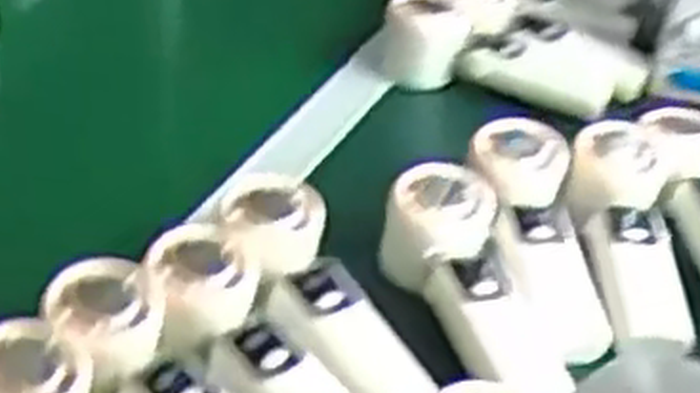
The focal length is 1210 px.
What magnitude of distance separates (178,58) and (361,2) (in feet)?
0.82

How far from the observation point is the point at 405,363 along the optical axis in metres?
0.60

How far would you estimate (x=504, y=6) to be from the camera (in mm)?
926

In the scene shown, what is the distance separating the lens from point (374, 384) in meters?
0.59

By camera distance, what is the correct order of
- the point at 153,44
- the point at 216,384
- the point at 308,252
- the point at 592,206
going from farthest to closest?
1. the point at 153,44
2. the point at 592,206
3. the point at 308,252
4. the point at 216,384

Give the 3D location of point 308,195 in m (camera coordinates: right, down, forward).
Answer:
(-0.023, -0.001, 0.659)

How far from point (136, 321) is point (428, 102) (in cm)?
38.9

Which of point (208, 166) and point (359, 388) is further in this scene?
point (208, 166)

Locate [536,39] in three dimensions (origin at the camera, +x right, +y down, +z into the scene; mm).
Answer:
(139, -117, 905)

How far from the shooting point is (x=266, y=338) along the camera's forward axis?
0.59 m

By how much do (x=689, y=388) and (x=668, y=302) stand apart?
390 millimetres

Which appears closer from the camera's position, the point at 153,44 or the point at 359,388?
the point at 359,388

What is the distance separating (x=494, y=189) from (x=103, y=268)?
0.24m

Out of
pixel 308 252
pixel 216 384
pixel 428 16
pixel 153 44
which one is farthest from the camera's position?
pixel 153 44

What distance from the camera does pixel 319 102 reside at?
879 mm

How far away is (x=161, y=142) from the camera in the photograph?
1355mm

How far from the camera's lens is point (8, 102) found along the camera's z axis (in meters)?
1.24

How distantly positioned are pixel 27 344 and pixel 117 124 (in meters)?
0.80

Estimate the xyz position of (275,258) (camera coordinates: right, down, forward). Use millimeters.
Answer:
(-39, 33, 637)

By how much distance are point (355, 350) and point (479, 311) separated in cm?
7.7

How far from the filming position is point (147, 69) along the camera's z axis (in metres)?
1.31

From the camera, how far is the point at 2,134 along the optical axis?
1.25 m

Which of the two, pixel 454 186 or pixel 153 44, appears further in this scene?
pixel 153 44
